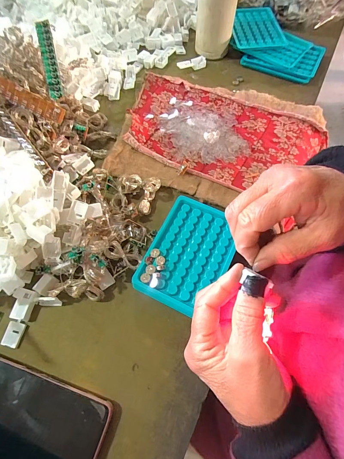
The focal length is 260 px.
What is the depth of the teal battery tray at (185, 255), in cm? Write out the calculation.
Endpoints: (216, 208), (161, 303)
True size: about 13.6 cm
Apparent size = sqrt((216 - 161)^2 + (303 - 208)^2) = 110 px
Distance = focal length * true size / apparent size = 260 * 13.6 / 110 = 32.1 cm
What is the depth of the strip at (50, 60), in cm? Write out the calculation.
Endpoints: (41, 20), (57, 100)
True size: about 12.1 cm
Apparent size = sqrt((57 - 41)^2 + (100 - 20)^2) = 82 px
Distance = focal length * true size / apparent size = 260 * 12.1 / 82 = 38.4 cm
